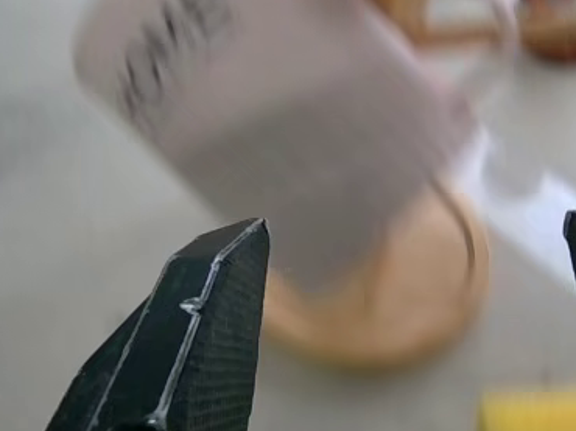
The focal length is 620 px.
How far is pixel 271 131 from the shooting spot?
17.3 cm

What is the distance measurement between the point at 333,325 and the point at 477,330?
5.8cm

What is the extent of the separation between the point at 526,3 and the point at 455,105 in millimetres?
292

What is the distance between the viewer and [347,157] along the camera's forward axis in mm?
174

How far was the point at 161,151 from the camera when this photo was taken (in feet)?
0.610

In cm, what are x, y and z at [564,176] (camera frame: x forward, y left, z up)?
(30.9, -14.5, 2.0)

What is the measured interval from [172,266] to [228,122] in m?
0.099

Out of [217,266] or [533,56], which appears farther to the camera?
[533,56]

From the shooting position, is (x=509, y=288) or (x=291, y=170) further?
(x=509, y=288)

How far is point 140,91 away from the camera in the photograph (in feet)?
0.595

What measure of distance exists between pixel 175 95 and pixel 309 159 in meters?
0.042

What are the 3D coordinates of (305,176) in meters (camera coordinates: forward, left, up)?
(0.177, -0.005, 0.011)

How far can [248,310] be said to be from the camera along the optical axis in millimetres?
91

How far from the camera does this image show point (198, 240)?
0.092 m

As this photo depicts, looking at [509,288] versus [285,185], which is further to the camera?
[509,288]

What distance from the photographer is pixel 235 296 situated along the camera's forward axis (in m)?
0.084

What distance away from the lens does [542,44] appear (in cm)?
38.3
